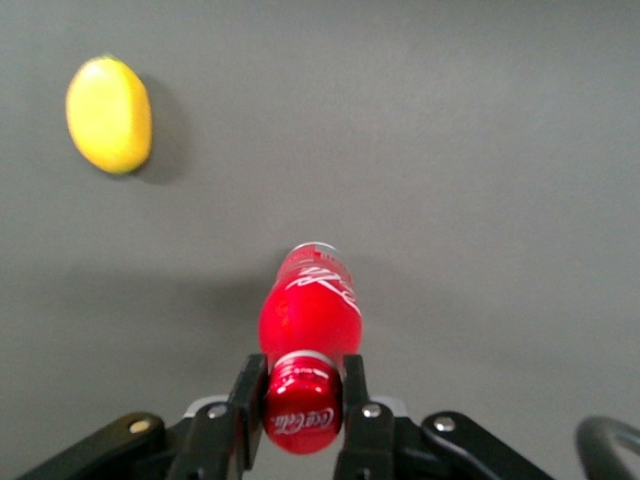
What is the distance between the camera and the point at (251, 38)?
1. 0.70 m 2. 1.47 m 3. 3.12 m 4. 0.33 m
4. 0.33 m
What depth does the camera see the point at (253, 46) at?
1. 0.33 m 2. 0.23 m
1. 0.33 m
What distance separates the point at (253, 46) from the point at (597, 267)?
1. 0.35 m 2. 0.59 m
1. 0.35 m
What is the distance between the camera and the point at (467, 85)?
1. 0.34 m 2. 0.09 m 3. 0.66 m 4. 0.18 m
1. 0.34 m
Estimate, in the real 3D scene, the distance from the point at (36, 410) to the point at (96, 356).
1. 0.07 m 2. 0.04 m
1. 0.07 m
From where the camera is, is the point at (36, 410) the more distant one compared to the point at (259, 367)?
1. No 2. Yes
2. Yes
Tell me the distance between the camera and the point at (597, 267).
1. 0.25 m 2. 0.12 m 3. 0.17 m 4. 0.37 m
4. 0.37 m
